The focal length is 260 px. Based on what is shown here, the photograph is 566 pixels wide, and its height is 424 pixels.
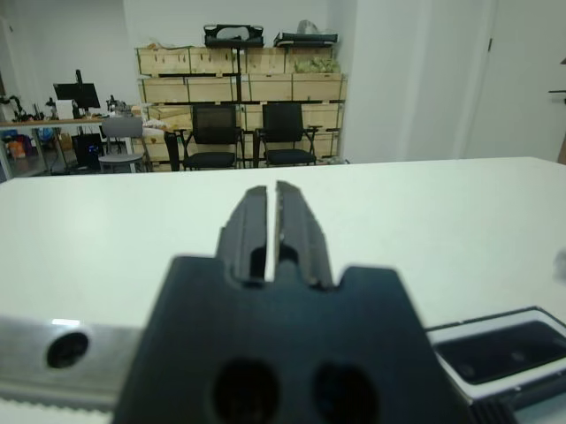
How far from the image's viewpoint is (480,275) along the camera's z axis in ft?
0.811

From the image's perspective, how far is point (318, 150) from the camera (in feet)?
8.692

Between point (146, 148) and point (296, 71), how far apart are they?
1610mm

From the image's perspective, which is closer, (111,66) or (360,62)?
(360,62)

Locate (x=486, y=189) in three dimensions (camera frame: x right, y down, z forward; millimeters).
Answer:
(405, -44, 478)

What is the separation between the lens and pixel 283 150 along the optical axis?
2.478m

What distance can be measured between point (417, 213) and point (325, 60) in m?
2.602

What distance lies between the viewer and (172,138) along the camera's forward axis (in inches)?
85.54

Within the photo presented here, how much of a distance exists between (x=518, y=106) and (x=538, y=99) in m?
0.141

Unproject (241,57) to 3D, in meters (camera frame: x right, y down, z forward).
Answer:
(-0.242, -1.472, 2.463)

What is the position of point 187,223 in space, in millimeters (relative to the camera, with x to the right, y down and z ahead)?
(-111, 15, 363)

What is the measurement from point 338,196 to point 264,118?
2103 mm

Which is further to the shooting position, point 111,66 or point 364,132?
point 111,66

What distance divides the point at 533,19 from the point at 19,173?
5.155 m

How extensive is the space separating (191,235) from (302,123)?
90.85 inches

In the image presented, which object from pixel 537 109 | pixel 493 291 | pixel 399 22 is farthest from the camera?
pixel 399 22

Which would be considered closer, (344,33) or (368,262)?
(368,262)

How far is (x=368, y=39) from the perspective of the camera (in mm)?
2112

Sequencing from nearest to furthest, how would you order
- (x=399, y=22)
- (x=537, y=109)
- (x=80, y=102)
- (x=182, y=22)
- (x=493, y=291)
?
(x=493, y=291) → (x=537, y=109) → (x=399, y=22) → (x=182, y=22) → (x=80, y=102)

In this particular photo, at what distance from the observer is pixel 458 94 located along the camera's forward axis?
7.423ft

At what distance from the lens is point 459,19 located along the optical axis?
6.679 ft

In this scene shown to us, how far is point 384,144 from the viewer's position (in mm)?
2449

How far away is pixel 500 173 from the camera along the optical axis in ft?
1.913
